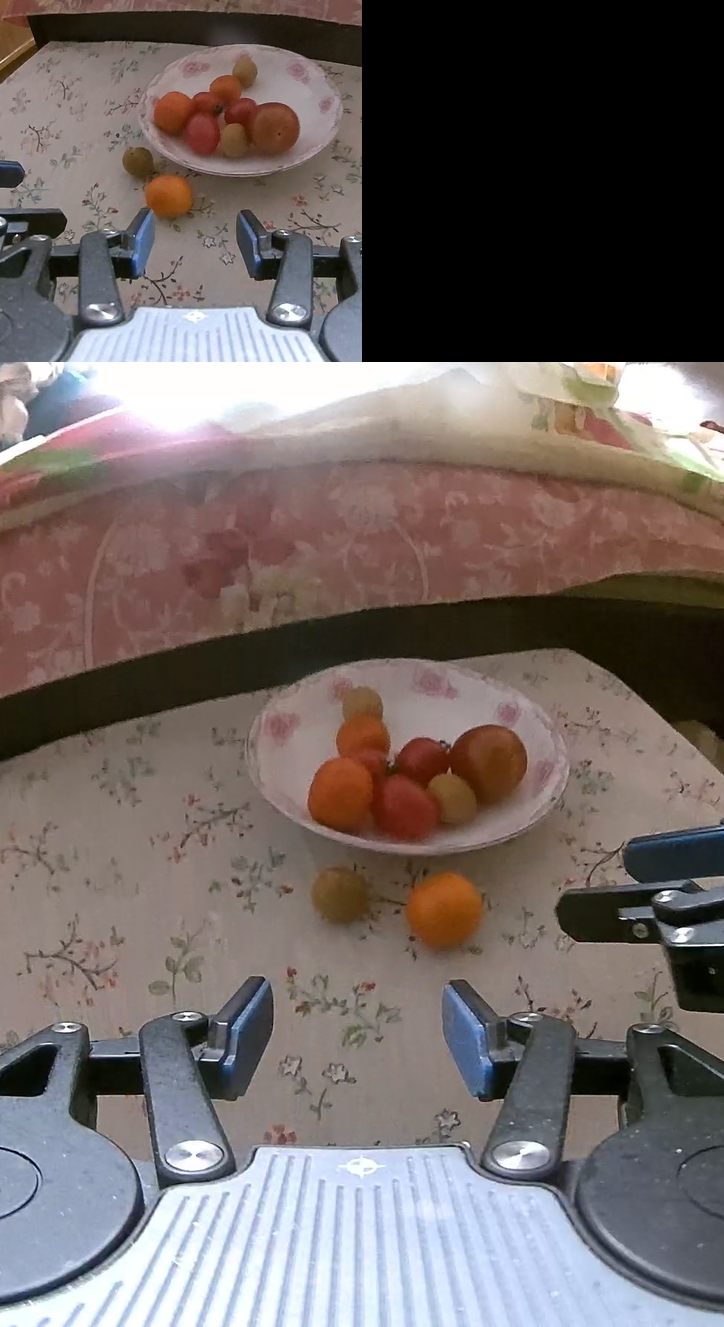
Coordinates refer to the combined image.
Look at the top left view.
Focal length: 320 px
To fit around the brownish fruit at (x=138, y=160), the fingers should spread 2.6 centimeters.
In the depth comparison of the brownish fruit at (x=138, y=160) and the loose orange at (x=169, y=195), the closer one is the loose orange.
